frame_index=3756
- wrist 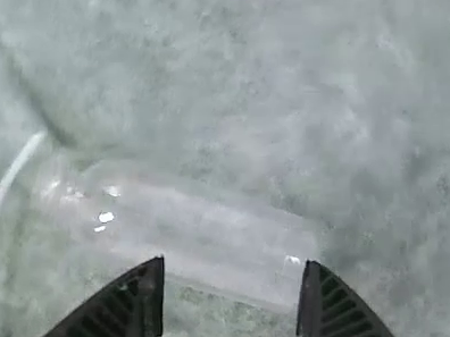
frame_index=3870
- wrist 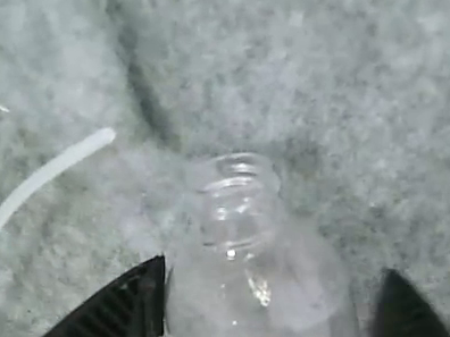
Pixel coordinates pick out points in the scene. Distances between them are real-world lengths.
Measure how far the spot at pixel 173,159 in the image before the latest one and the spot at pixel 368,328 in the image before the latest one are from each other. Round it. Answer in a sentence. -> Measured in 3D, the distance from the spot at pixel 173,159 in the image before the latest one to the spot at pixel 368,328 in the image before the latest one is 0.14 meters.
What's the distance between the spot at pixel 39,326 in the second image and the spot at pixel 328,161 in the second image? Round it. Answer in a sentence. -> A string stretched from the spot at pixel 39,326 in the second image to the spot at pixel 328,161 in the second image would measure 0.10 meters.
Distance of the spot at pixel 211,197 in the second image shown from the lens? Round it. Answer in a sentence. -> Measured from the camera, the spot at pixel 211,197 in the second image shown is 0.13 meters away.
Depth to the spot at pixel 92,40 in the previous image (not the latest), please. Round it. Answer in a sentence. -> The camera sees the spot at pixel 92,40 in the previous image (not the latest) at a depth of 0.22 meters.
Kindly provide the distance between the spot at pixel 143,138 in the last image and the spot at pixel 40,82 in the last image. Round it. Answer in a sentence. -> A string stretched from the spot at pixel 143,138 in the last image to the spot at pixel 40,82 in the last image would measure 0.03 meters.
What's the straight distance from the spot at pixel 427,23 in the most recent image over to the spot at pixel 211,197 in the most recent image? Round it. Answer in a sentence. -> The distance from the spot at pixel 427,23 in the most recent image to the spot at pixel 211,197 in the most recent image is 0.06 meters.
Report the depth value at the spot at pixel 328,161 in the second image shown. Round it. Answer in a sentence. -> By my estimate, the spot at pixel 328,161 in the second image shown is 0.13 meters from the camera.
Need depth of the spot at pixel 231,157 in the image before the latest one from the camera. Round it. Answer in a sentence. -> Relative to the camera, the spot at pixel 231,157 in the image before the latest one sits at a depth of 0.23 meters.
